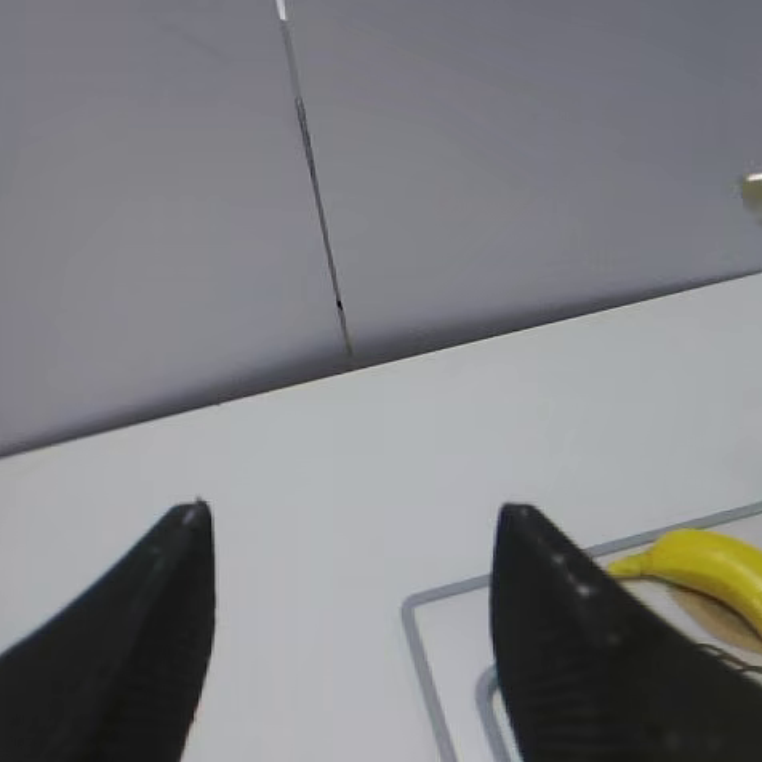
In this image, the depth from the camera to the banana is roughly 17.7 inches.
